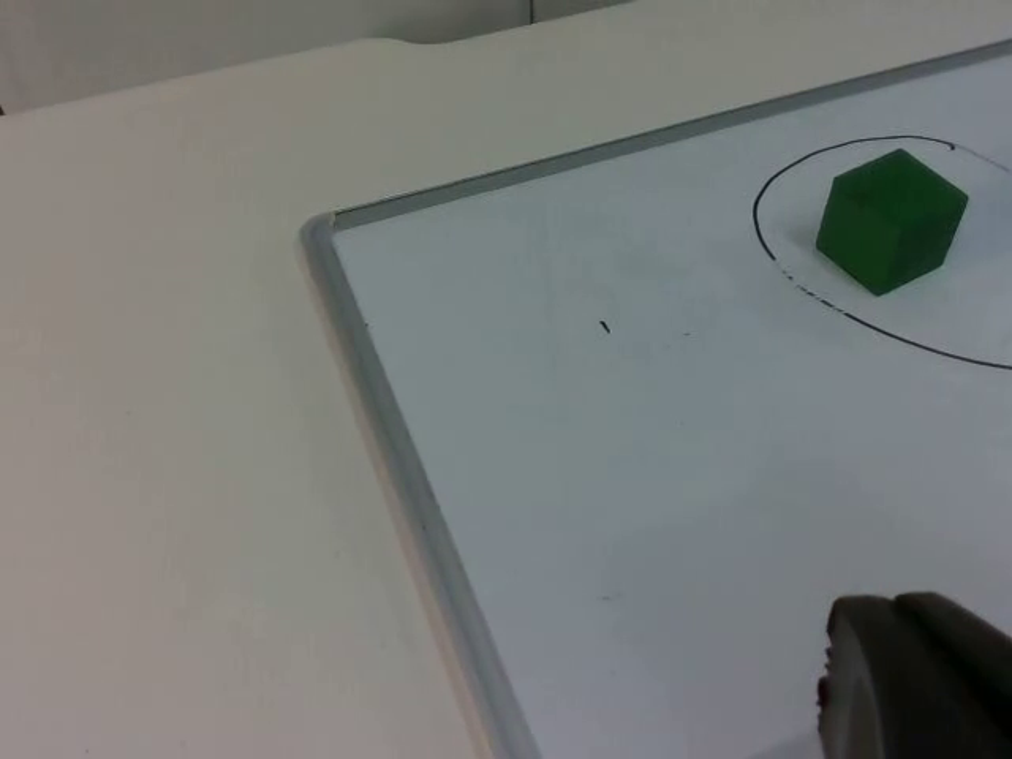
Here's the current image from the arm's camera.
**What width must the gripper clear to close on the green cube located at (889, 220)?**
approximately 7.8 cm

**What depth does the camera see the green cube located at (889, 220) at?**
approximately 50.2 cm

